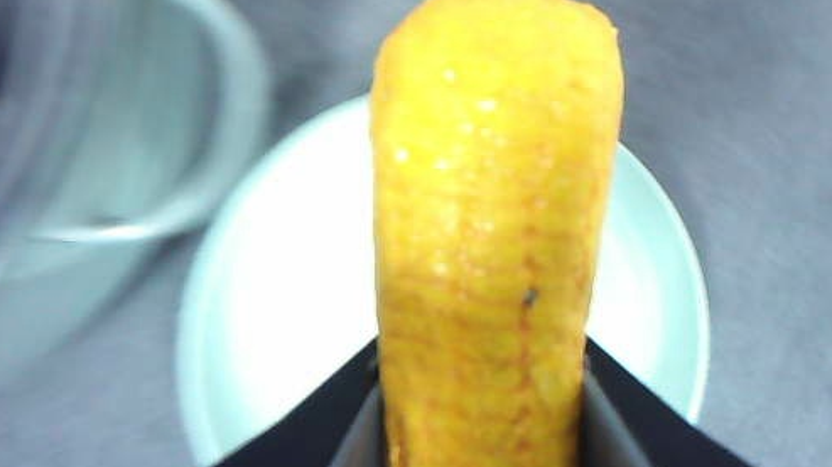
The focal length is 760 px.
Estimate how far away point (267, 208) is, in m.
0.288
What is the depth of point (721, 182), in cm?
33.7
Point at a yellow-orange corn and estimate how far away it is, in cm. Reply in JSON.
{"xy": [495, 103], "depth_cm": 9.3}
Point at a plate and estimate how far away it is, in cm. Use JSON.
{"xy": [277, 297], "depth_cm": 29.9}
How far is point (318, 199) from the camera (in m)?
0.299
